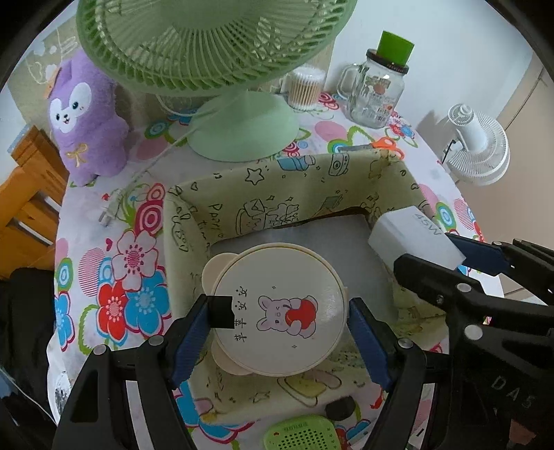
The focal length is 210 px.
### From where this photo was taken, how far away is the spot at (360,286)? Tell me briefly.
207 millimeters or so.

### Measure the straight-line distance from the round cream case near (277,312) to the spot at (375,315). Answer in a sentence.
My estimate is 141 millimeters.

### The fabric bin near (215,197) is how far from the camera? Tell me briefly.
144 millimeters, roughly.

